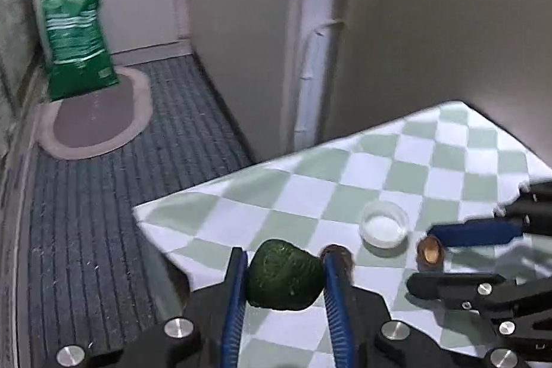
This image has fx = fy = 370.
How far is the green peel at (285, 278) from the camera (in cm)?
12.0
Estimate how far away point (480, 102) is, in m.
0.327
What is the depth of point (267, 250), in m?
0.116
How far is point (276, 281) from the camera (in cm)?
10.9
